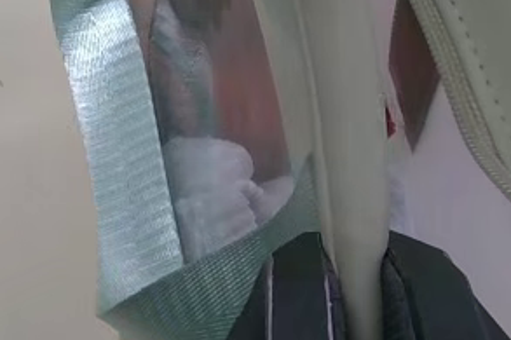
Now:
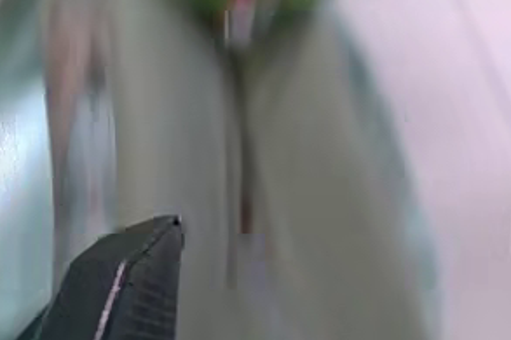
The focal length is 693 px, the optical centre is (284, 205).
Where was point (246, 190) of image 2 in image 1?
hidden
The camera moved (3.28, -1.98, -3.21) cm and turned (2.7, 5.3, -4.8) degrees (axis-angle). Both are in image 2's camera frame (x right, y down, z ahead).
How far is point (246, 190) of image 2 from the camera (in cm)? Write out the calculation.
Same point in image 1: hidden, so can't triangulate
Estimated depth ≈ 17.2 cm
